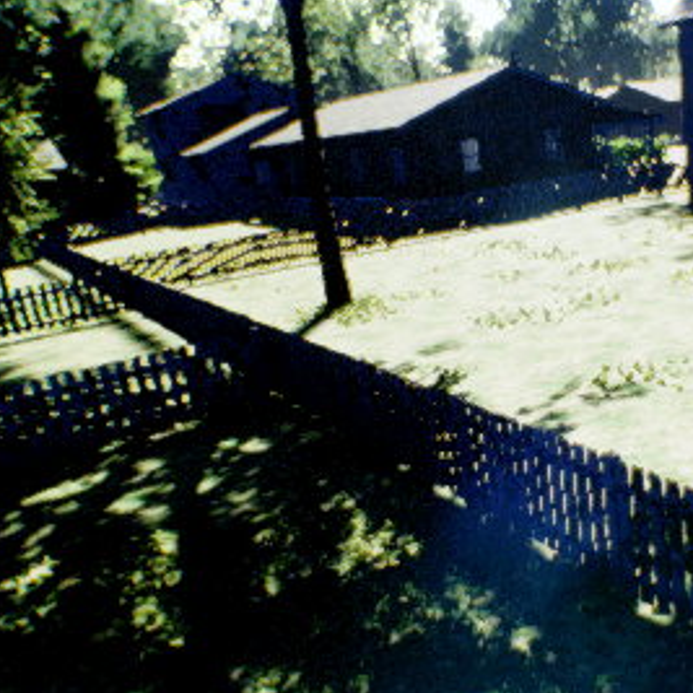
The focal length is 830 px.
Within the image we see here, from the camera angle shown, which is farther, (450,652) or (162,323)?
(162,323)

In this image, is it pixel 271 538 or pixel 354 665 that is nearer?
pixel 354 665

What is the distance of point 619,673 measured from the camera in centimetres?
584

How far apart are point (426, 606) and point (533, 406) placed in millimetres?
5219

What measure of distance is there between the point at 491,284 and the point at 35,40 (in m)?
49.9

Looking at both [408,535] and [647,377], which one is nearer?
[408,535]

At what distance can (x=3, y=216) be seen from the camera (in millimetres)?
28132

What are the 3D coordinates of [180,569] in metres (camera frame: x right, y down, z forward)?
(-1.62, 2.31, 9.14)

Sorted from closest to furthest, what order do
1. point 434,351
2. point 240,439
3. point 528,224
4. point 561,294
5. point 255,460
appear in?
point 255,460, point 240,439, point 434,351, point 561,294, point 528,224

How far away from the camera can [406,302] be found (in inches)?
838

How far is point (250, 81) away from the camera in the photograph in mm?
69318

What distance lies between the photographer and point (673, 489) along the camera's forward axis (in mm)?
5821

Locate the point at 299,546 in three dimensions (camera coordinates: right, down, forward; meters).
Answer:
(-0.42, 2.07, 8.90)

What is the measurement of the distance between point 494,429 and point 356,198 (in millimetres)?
39640

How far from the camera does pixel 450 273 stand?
24.5 meters

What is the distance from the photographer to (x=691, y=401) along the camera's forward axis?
10.9 m

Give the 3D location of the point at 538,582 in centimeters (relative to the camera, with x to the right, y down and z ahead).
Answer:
(174, 214, 729)

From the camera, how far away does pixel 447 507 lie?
922 cm

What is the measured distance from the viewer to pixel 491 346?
615 inches

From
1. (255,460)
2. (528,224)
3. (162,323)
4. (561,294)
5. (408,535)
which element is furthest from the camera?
(528,224)

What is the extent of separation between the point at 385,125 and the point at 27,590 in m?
33.1

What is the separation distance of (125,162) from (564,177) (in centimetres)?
3057

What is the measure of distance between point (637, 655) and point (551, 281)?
1579 centimetres
